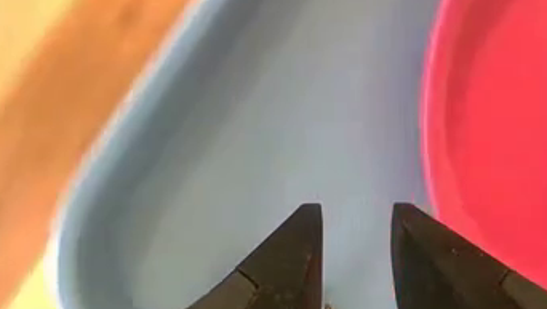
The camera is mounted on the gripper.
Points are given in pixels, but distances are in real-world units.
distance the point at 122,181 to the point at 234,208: 0.05 meters
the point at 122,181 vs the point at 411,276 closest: the point at 411,276
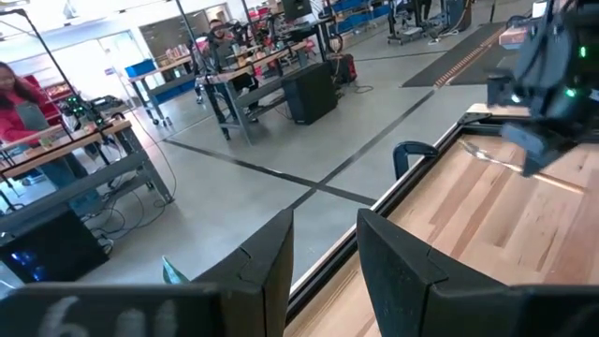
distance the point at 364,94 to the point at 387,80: 0.49 meters
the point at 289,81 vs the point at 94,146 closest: the point at 94,146
